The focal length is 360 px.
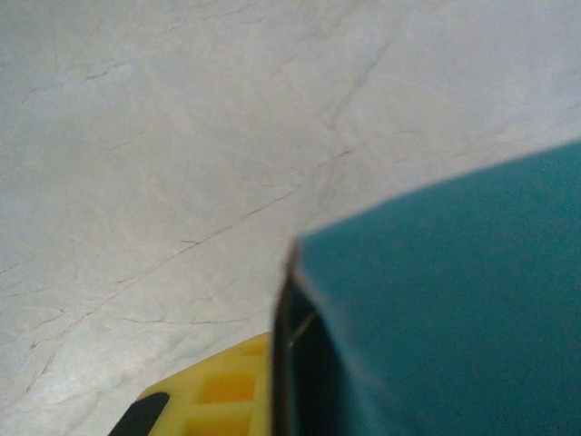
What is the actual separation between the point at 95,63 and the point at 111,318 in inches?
4.15

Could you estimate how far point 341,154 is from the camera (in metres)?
0.199

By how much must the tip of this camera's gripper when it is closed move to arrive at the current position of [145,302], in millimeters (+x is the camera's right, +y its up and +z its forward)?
(-64, -2, 68)

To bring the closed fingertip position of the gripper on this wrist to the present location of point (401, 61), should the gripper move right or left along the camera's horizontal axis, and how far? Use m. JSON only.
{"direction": "right", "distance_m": 0.068}

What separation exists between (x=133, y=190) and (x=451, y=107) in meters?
0.204

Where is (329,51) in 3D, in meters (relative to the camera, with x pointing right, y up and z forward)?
(0.023, 0.087, 0.184)

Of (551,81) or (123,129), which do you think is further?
(551,81)

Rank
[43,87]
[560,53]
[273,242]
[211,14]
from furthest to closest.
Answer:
[560,53] > [273,242] > [211,14] > [43,87]

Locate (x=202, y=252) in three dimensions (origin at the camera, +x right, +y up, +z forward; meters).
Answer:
(-0.039, -0.016, 0.170)

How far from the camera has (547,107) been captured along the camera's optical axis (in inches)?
11.46

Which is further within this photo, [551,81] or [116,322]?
[551,81]

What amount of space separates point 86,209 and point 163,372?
0.281ft

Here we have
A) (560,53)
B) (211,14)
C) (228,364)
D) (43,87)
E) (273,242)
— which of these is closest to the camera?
(228,364)

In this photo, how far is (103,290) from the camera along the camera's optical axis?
0.497ft

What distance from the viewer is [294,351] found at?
7.9cm

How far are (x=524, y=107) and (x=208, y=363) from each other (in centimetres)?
30.9

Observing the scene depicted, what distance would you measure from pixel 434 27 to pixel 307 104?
10.5 centimetres

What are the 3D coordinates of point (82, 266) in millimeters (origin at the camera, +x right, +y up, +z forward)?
(-84, -20, 146)

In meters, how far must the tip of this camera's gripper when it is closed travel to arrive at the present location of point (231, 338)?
0.101

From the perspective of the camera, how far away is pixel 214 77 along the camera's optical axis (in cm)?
15.9

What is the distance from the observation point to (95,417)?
0.522ft

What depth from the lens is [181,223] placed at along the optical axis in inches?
6.42

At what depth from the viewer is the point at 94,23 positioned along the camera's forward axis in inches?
5.27

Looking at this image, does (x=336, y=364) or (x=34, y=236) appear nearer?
(x=336, y=364)

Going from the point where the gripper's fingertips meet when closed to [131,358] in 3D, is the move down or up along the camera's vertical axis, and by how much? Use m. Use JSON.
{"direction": "down", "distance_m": 0.029}

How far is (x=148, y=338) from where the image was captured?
16.5 centimetres

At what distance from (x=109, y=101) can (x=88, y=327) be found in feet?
0.311
